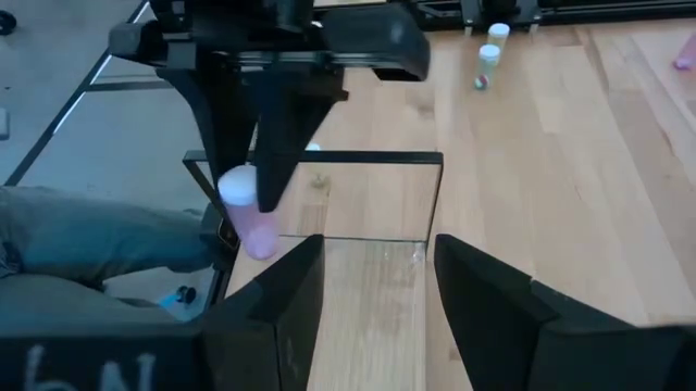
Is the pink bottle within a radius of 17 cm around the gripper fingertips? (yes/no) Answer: Yes
